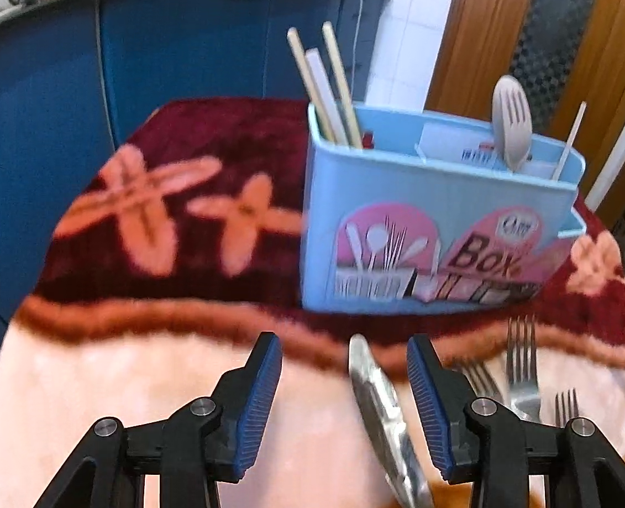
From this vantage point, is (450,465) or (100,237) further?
(100,237)

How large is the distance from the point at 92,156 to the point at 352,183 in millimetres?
603

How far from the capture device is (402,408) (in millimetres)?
162

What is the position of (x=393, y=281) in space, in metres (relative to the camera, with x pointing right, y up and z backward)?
(0.045, -0.015, -0.186)

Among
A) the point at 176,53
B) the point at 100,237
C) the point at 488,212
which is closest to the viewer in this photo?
the point at 488,212

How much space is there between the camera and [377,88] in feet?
4.831

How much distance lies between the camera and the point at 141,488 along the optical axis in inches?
2.53

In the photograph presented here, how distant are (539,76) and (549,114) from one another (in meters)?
0.168

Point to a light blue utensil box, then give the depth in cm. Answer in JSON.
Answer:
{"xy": [438, 229], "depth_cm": 15.9}

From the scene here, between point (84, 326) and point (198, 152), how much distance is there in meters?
0.204

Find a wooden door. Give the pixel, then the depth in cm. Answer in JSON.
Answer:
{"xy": [549, 2], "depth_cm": 77.6}

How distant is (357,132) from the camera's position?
176 millimetres

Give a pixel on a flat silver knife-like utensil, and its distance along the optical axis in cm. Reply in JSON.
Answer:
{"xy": [383, 422], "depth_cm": 15.3}

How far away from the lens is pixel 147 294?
0.654ft

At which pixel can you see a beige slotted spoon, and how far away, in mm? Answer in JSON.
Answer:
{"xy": [513, 118], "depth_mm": 169}

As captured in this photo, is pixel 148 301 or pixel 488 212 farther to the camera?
pixel 148 301

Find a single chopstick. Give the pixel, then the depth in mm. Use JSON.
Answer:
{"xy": [571, 140], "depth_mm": 185}

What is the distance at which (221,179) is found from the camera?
0.943 ft

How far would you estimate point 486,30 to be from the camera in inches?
38.44

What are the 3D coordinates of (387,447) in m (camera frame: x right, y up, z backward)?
(0.034, -0.094, -0.144)

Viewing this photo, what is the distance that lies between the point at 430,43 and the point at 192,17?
1.086m

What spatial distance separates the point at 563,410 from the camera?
15.4 centimetres
